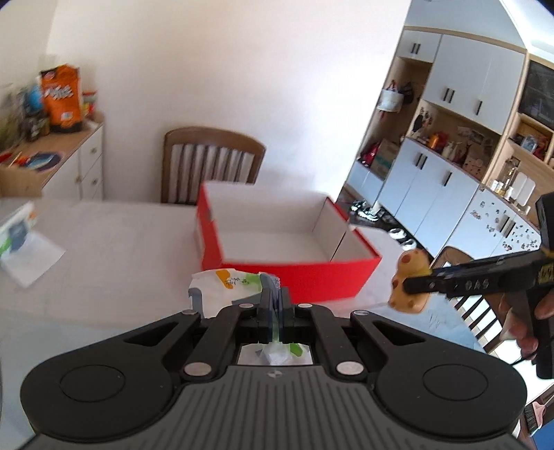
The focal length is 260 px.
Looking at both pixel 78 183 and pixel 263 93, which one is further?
pixel 263 93

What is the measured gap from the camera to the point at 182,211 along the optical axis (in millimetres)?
546

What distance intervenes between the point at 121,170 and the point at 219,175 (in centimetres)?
47.5

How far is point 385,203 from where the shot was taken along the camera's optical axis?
2.632 metres

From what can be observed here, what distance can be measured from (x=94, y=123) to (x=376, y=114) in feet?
9.629

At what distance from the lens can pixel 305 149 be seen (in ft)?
4.147

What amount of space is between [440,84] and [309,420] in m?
2.779

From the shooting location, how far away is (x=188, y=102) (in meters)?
0.956

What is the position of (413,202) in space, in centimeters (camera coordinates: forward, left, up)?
(227.1, -137.0, 27.4)

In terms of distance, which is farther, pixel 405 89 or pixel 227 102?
pixel 405 89

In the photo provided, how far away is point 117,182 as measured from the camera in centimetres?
105.3

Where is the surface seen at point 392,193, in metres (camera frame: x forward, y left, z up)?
(2.534, -1.260, 0.392)

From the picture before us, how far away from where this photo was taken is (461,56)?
1495mm

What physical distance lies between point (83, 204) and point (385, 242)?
2.608 feet

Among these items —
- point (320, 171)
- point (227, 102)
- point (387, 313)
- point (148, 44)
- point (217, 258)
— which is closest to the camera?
point (217, 258)

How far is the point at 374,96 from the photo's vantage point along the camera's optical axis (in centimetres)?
117.0

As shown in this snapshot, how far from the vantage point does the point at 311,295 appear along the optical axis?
41.2cm
